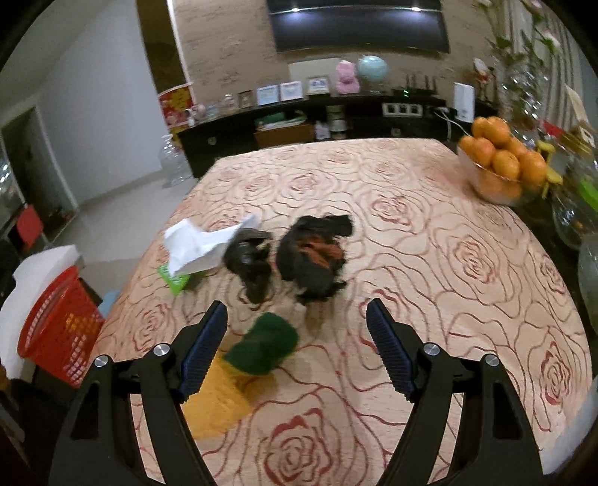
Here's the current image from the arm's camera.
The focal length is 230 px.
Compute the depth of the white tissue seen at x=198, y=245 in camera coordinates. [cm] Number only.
25.0
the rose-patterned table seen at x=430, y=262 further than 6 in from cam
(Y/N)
Y
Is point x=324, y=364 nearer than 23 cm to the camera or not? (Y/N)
Y
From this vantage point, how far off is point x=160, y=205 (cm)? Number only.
150.4
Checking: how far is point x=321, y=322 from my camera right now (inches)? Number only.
8.1
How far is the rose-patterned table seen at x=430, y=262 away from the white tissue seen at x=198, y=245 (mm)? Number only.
267
